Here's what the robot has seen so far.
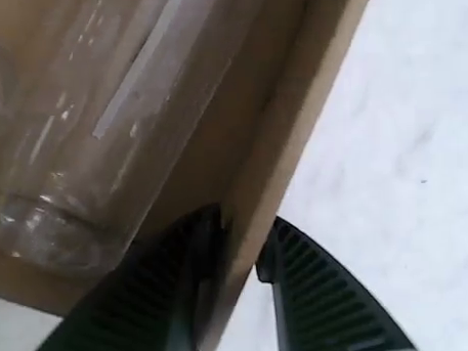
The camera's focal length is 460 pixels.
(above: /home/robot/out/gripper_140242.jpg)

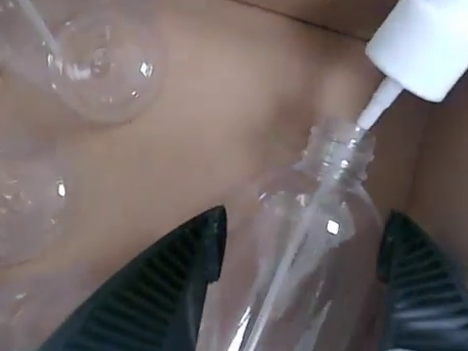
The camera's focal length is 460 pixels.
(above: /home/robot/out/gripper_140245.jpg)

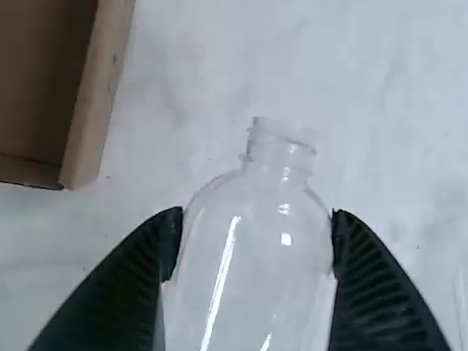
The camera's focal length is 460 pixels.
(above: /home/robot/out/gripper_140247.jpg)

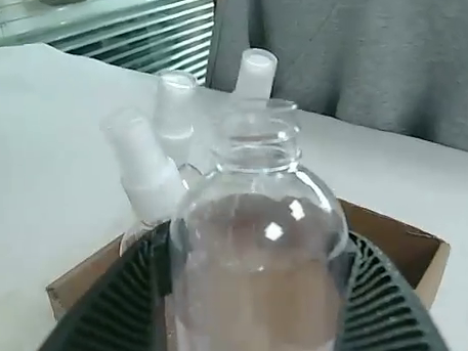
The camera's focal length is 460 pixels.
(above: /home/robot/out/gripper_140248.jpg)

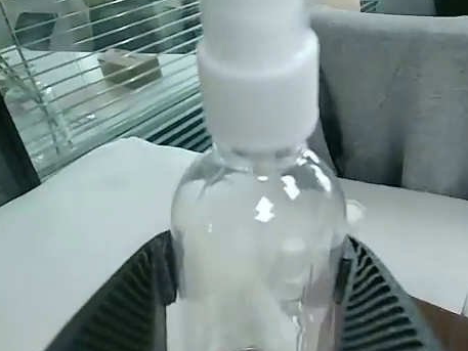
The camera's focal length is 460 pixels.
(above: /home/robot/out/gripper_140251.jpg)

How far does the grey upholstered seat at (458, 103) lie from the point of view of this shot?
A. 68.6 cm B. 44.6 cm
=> B
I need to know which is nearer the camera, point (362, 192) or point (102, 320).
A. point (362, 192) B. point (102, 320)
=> B
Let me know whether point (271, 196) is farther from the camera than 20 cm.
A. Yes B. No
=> B
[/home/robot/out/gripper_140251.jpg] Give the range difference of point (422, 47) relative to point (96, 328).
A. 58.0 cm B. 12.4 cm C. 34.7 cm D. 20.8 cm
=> C
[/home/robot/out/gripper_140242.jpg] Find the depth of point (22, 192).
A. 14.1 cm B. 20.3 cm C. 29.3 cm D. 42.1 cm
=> A
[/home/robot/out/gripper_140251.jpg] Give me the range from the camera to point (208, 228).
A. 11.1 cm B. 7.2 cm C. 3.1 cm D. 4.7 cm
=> A
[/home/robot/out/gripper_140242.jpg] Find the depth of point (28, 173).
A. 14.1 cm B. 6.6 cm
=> A
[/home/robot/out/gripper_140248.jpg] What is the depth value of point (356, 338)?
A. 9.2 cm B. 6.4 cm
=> A
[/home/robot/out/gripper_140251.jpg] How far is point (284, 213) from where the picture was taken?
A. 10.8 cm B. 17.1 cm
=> A
